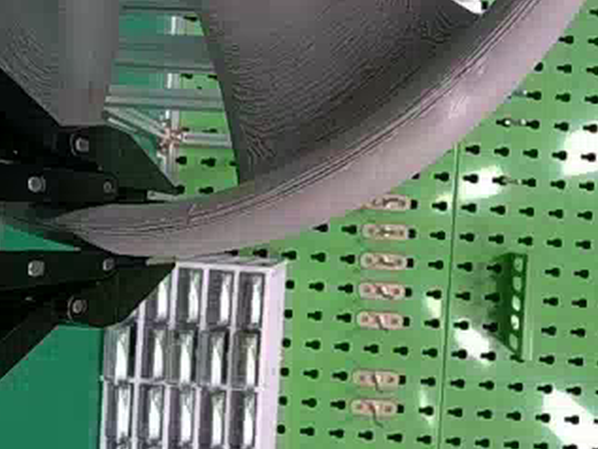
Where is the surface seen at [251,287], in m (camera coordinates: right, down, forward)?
(-0.061, 0.084, 0.552)

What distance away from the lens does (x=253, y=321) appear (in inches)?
21.51

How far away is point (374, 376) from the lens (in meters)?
0.675

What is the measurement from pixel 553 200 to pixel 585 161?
0.286 ft

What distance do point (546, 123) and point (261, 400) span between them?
2.064 ft

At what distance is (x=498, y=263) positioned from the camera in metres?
0.657

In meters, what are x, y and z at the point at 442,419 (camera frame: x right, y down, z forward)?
(0.243, 0.332, 0.663)

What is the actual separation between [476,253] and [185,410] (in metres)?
0.504

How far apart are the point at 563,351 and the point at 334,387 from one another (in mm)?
392

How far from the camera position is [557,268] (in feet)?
2.138

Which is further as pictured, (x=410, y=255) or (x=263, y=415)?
(x=410, y=255)

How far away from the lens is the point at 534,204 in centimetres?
65.1

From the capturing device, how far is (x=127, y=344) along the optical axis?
1.834ft

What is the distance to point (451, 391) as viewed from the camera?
0.662 m

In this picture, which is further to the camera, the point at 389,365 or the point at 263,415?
the point at 389,365

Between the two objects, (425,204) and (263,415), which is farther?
(425,204)

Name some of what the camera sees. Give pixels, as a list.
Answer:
- wheel (315, 191)

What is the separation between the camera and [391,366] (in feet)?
2.211
